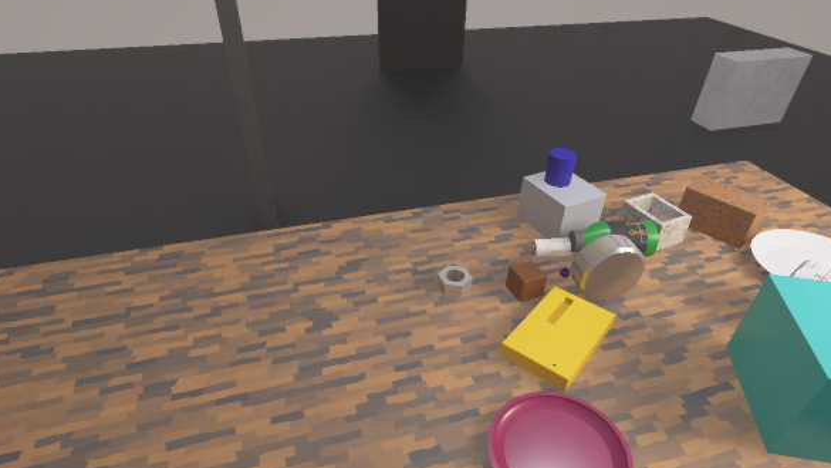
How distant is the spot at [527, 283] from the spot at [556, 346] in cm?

10

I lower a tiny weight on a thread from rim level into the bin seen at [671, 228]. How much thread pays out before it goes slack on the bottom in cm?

4

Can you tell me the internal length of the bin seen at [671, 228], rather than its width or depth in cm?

6

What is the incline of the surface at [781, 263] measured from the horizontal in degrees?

0

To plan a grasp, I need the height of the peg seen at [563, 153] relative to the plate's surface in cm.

4

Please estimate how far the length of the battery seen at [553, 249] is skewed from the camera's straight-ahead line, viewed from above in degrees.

84

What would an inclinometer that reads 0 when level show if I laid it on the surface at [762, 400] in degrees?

90

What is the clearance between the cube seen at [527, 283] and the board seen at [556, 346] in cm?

1

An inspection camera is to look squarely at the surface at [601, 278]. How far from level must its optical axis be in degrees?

0

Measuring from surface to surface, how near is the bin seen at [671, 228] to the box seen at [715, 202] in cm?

4

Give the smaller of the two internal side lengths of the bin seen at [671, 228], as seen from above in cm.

4

